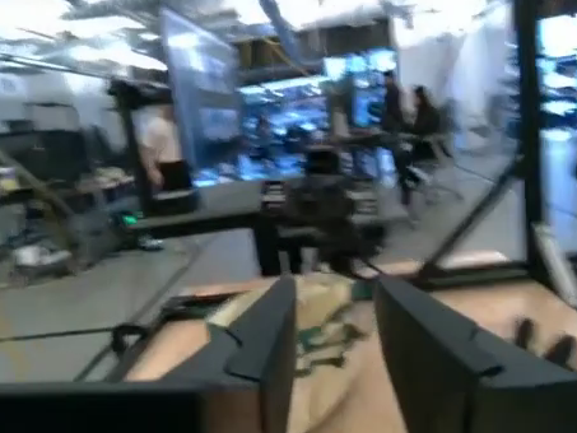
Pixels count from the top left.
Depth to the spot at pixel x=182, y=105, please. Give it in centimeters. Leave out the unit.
105.0
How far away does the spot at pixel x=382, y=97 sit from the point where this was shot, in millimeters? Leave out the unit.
4580
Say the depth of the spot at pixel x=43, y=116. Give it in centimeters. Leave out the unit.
455.9
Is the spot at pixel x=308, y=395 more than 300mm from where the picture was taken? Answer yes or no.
Yes.
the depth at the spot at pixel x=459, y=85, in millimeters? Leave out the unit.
4481
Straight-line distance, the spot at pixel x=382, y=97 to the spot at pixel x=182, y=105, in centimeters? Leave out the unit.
390.9
